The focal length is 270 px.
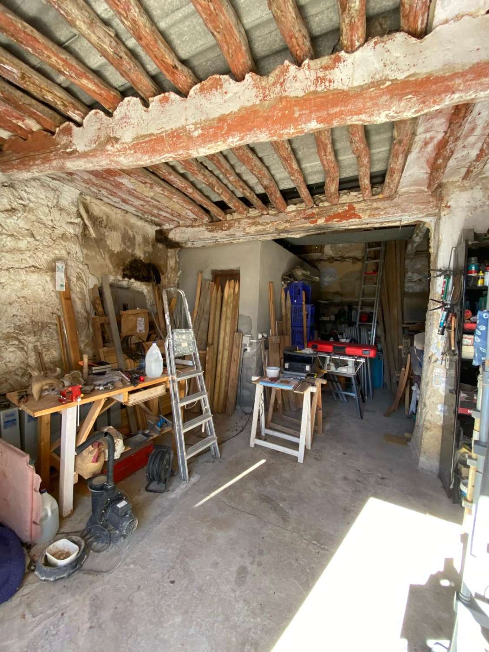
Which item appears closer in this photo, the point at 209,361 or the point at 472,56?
the point at 472,56

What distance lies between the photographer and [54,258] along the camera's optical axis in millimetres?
2885

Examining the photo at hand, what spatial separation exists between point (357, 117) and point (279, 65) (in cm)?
54

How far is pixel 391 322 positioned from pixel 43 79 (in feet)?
19.6

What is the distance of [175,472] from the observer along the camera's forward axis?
8.82 feet

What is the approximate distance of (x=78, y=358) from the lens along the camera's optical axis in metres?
2.96

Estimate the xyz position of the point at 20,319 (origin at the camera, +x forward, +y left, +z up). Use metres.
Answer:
(2.60, 2.19, 0.06)

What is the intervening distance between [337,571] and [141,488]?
5.62 feet

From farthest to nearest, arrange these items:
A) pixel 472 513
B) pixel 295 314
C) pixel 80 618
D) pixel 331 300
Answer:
pixel 331 300 > pixel 295 314 > pixel 80 618 > pixel 472 513

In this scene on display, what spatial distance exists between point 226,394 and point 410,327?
3765mm

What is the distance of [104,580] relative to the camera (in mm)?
1629

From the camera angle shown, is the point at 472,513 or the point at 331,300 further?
the point at 331,300

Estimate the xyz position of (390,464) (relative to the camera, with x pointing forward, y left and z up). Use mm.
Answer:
(2908, -1594, -1516)

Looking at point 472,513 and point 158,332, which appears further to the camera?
point 158,332

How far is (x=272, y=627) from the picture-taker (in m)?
1.42

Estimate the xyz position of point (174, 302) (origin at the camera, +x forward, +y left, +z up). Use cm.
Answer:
(430, 113, 38)

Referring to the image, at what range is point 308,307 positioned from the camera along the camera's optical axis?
4996 millimetres

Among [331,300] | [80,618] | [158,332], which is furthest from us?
[331,300]

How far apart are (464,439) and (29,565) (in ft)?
11.4

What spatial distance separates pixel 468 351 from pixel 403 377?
2.15 metres

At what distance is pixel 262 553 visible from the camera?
1.83m

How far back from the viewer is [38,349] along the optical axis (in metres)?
2.73

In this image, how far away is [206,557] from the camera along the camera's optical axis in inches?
70.4
